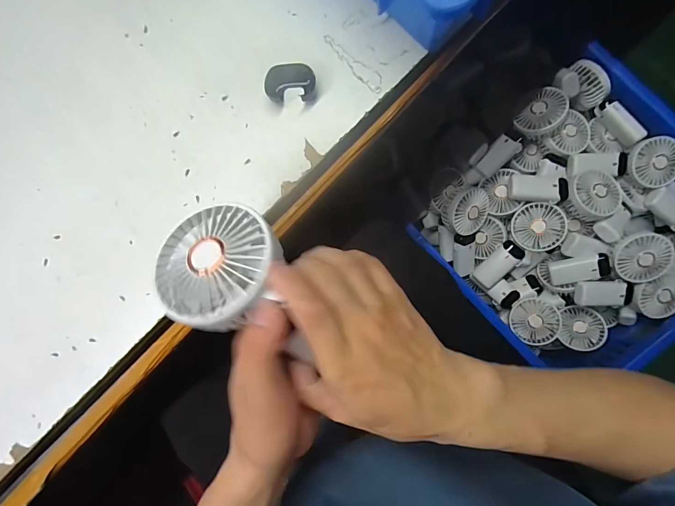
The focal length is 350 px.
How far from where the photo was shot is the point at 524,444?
23.2cm

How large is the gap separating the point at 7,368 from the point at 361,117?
0.426 meters

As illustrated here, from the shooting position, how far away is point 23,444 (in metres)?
0.352

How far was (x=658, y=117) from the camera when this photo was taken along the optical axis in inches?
25.41

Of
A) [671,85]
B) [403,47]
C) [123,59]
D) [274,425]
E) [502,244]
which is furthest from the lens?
[671,85]

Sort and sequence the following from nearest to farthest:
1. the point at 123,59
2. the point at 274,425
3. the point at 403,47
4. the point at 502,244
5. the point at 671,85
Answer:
the point at 274,425 → the point at 403,47 → the point at 123,59 → the point at 502,244 → the point at 671,85

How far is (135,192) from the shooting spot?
0.345 metres

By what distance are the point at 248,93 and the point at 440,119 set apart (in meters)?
0.510

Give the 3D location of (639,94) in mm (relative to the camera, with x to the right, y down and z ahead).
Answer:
(559, -293, 654)

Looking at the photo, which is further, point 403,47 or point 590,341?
point 590,341

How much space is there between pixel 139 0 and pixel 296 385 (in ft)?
1.280

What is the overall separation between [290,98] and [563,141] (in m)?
0.611

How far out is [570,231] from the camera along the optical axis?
68.8 cm

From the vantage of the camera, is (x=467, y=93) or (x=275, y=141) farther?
(x=467, y=93)

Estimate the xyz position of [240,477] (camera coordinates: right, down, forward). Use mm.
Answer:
(-63, 145, 228)

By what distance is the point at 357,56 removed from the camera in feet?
1.042

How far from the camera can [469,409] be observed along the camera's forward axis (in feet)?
0.741

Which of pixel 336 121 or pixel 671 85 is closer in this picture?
pixel 336 121

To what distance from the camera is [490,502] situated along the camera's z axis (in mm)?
252

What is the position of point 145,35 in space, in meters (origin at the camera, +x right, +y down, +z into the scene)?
(-0.186, -0.211, 0.346)

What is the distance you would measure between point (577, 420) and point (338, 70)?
13.12 inches

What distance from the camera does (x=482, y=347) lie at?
643mm

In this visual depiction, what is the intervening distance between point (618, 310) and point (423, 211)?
1.475ft
